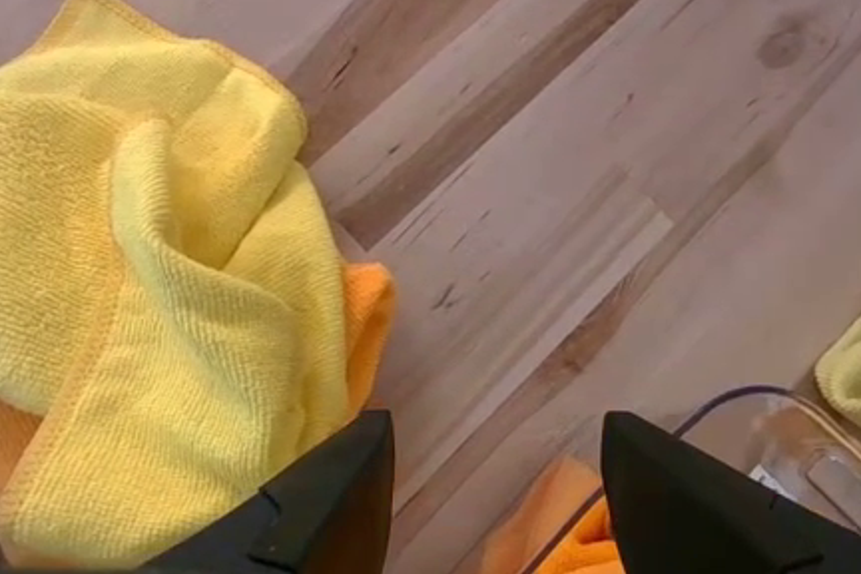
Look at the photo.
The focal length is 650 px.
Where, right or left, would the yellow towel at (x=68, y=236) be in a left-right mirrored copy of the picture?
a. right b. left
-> a. right
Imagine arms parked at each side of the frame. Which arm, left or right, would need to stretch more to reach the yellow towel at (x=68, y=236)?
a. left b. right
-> b. right
